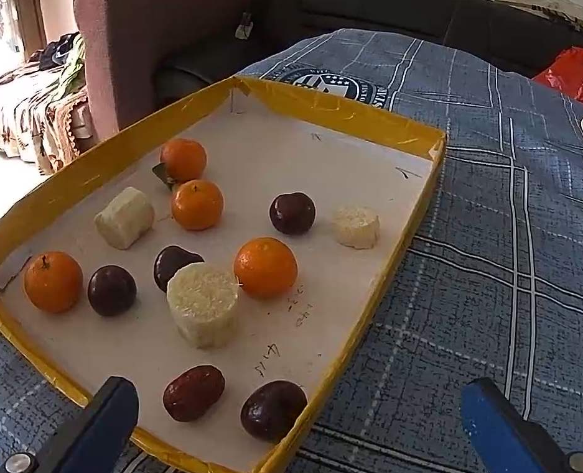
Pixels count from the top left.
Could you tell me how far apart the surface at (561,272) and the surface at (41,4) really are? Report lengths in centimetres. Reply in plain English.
Straight-line distance, the surface at (561,272) to the surface at (41,4): 363 centimetres.
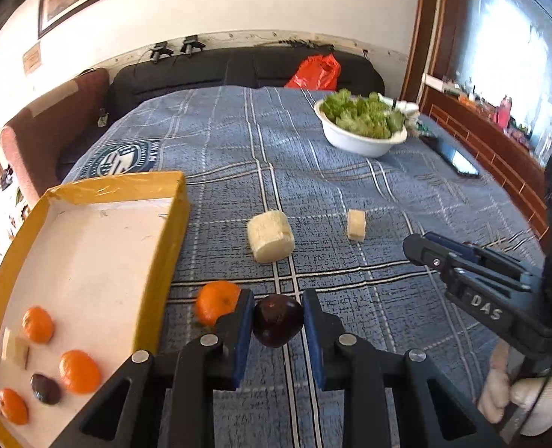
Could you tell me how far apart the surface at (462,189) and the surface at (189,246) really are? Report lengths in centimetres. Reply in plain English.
Straight-line distance, the surface at (462,189) to the surface at (189,246): 41 centimetres.
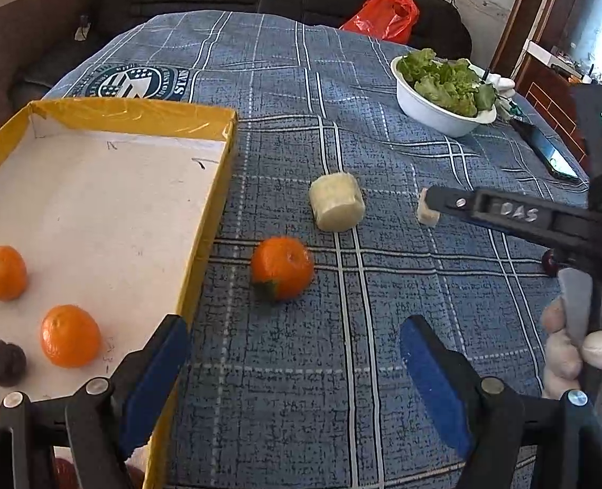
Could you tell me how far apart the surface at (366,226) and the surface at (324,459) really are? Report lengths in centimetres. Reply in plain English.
Straight-line distance, the surface at (366,226) to the surface at (324,459): 17 centimetres.
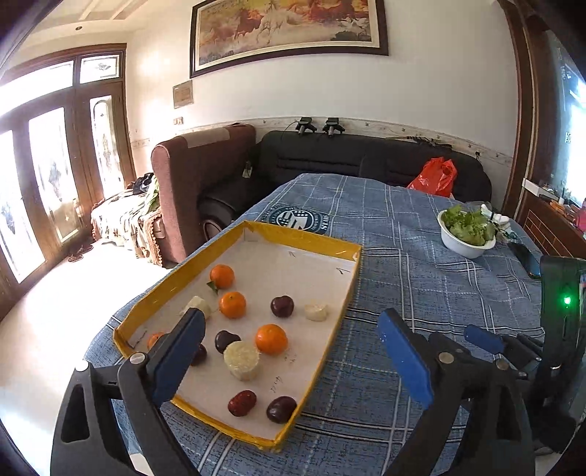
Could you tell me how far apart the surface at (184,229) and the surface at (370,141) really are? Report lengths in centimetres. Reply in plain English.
Straight-line distance, the surface at (184,229) to the surface at (370,141): 144 centimetres.
